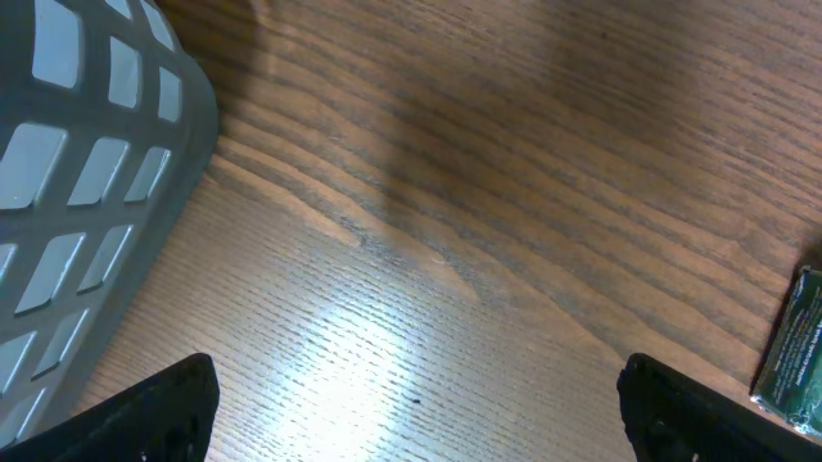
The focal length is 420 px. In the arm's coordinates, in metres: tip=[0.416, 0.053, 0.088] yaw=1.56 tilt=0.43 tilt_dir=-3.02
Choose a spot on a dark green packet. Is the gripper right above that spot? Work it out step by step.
Dark green packet: pixel (796, 353)
Going straight down, the gripper lands at: (426, 298)
Gap right in the picture ≈ 0.155 m
Gap up in the picture ≈ -0.017 m
Picture right, in the arm's axes = (cos(yaw), sin(yaw)) = (cos(1.56), sin(1.56)) = (0.011, 1.000)
Picture up, in the arm's axes = (-sin(yaw), cos(yaw)) = (-1.000, 0.011)
Move = gap right × picture right + gap up × picture up = 0.155 × (0.011, 1.000) + (-0.017) × (-1.000, 0.011) = (0.019, 0.155) m
New position = tip + move = (0.416, 0.053) + (0.019, 0.155) = (0.435, 0.208) m
Length of the move = √(0.019² + 0.155²) = 0.156 m
Lined up (within 0.02 m)? 0.156 ≥ 0.02, so no
